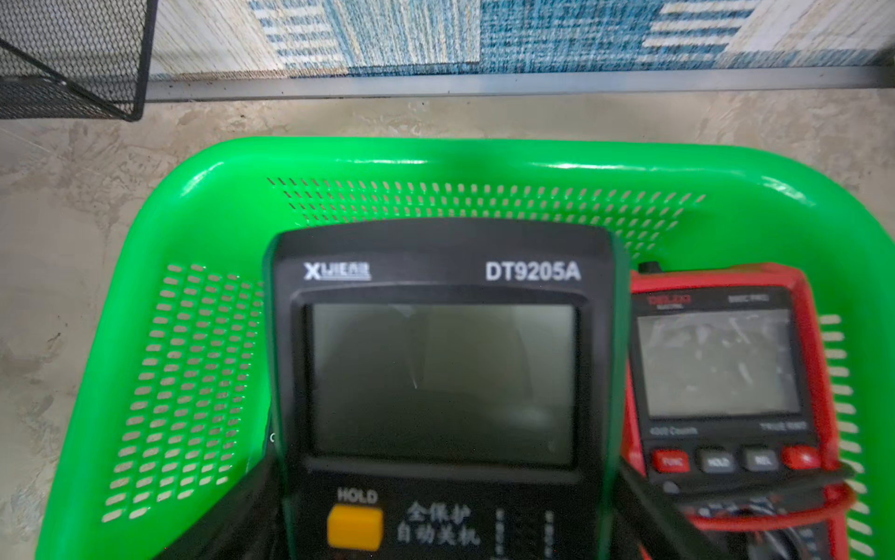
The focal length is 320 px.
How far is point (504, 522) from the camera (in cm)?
7.2
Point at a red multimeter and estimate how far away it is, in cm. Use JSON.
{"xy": [732, 436], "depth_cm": 11.7}
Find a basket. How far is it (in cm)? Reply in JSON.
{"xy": [700, 206], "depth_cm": 16.6}
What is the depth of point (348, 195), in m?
0.195
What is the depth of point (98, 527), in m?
0.159
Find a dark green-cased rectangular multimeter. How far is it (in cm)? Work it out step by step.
Position in the image: (449, 331)
Edges: (273, 389), (623, 389)
Apparent size = 623 - 273 = 350 px
Actual size ≈ 8.1 cm
Depth = focal length * actual size / apparent size = 320 * 8.1 / 350 = 7.4 cm
